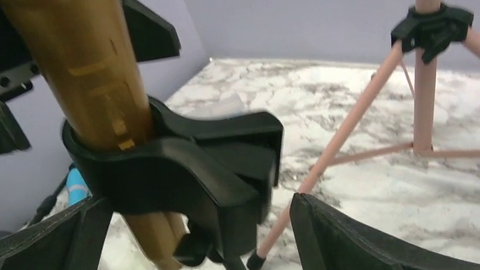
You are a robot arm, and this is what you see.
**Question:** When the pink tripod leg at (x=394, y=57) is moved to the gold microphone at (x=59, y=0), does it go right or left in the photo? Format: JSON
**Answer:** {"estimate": "left"}

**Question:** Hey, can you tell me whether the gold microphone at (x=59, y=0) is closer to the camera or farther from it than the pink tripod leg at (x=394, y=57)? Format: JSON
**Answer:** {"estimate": "closer"}

